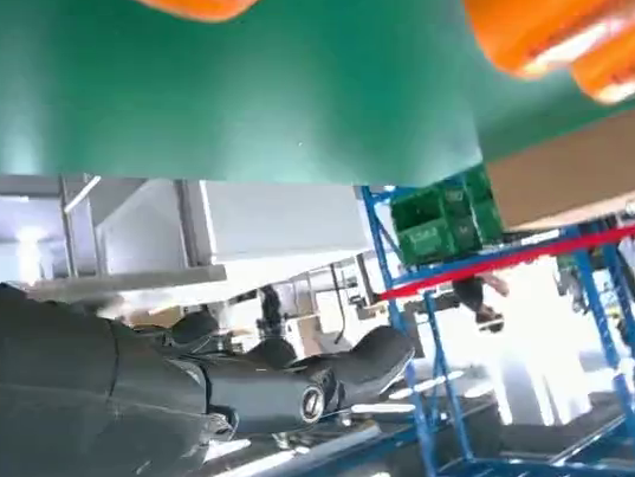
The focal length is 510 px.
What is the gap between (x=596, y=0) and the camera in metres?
0.27

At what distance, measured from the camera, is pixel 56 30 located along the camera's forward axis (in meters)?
0.29

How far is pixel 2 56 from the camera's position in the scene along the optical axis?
0.981 ft

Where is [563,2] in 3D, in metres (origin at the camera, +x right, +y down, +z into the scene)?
(0.129, -0.124, 0.276)

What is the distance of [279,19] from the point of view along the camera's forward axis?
32.9 centimetres

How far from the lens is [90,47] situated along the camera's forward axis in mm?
312

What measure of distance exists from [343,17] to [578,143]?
20.67 inches

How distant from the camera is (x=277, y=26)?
336 millimetres

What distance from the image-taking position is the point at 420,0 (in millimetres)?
349

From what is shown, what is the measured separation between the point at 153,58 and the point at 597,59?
0.31 metres

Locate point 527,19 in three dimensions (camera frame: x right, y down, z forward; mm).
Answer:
(115, -121, 287)

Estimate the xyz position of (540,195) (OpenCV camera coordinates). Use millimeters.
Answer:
(324, -63, 773)

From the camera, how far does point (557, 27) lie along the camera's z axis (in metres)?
0.29

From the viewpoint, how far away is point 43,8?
267mm

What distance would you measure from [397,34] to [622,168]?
47.7 cm
